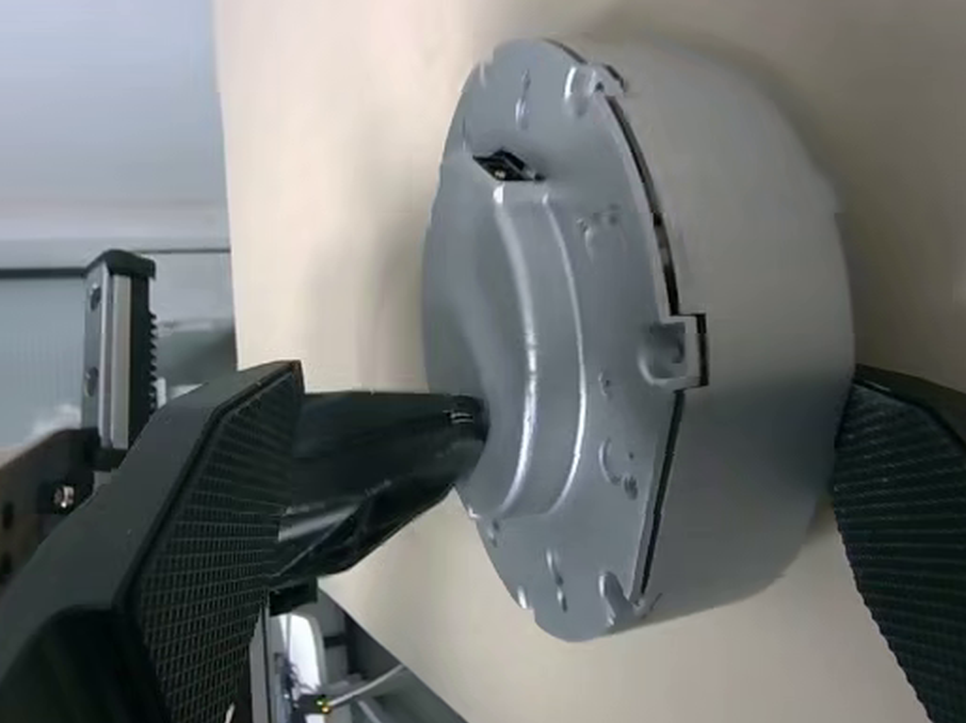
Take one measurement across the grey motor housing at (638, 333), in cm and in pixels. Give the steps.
Actual size: about 7.2 cm
Endpoints: (638, 46), (638, 622)
Apparent size = 622 - 46 = 576 px
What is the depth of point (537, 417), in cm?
10.3
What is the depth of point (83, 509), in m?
0.07
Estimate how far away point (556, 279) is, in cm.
9.6
